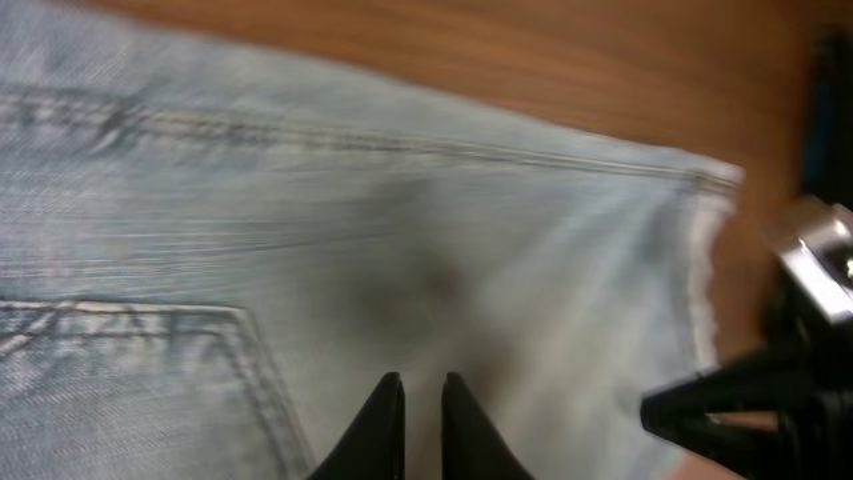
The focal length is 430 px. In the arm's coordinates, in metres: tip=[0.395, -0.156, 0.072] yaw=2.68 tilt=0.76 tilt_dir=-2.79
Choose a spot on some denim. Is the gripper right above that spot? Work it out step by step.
Denim: pixel (295, 227)
Going straight down, the gripper lands at: (303, 339)
Offset right in the image ≈ -0.004 m
Offset up in the image ≈ 0.042 m
Image right, in the arm's axes = (cos(yaw), sin(yaw)) = (cos(2.68), sin(2.68)) = (-0.895, 0.445)
Image up, in the arm's axes = (-sin(yaw), cos(yaw)) = (-0.445, -0.895)
Move = offset right × image right + offset up × image up = -0.004 × (-0.895, 0.445) + 0.042 × (-0.445, -0.895) = (-0.015, -0.039) m
Goal = tip + move = (0.395, -0.156) + (-0.015, -0.039) = (0.380, -0.195) m
Length of the move = √((-0.015)² + (-0.039)²) = 0.042 m
Lined up (within 0.02 m)? 0.042 ≥ 0.02, so no
